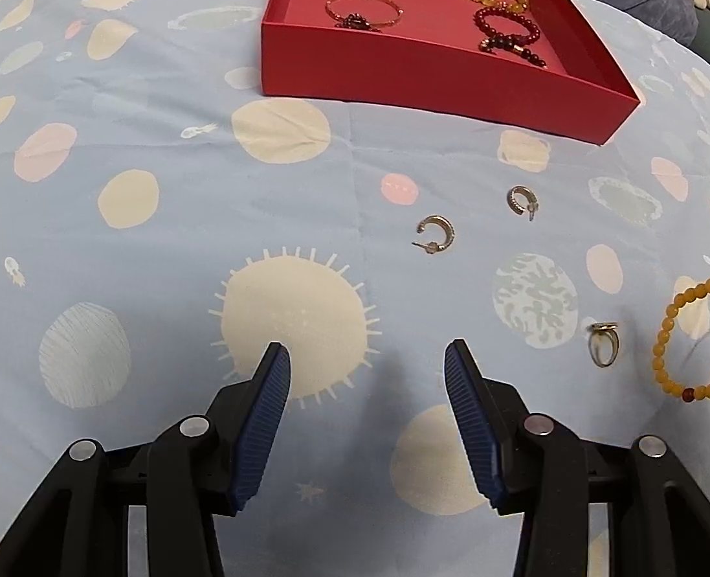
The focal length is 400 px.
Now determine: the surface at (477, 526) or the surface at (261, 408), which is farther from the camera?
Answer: The surface at (477, 526)
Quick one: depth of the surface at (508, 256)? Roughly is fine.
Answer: Roughly 19 cm
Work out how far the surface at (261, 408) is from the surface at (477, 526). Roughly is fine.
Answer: Roughly 11 cm
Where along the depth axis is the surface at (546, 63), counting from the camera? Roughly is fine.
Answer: Roughly 27 cm
